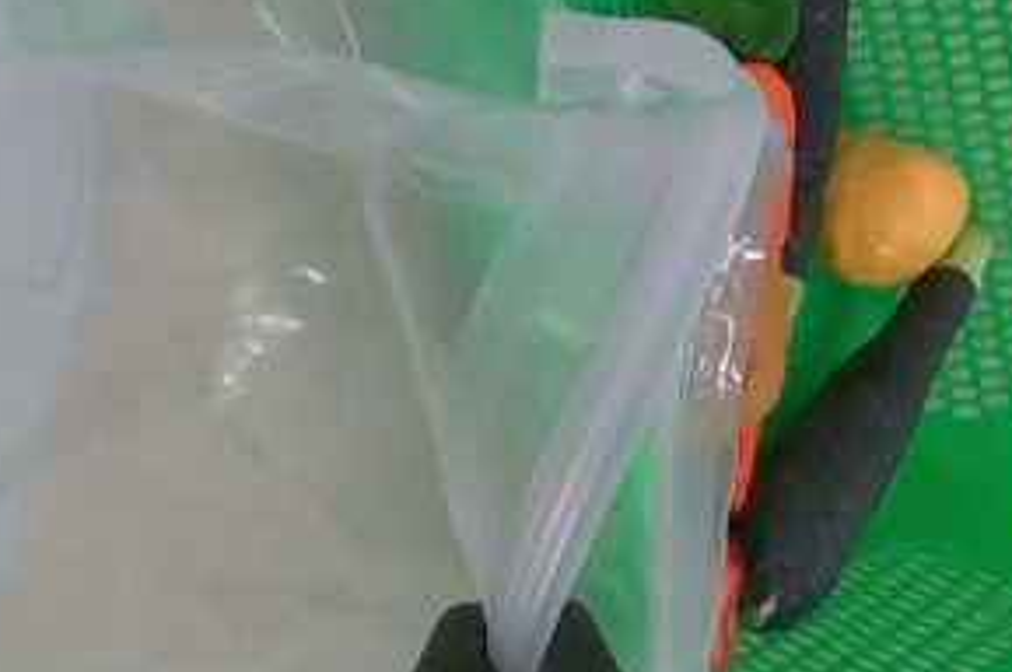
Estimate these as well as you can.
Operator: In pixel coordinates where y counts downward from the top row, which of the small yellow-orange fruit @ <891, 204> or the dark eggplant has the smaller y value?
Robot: the small yellow-orange fruit
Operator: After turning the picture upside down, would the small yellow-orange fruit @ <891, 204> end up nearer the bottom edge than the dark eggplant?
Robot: yes
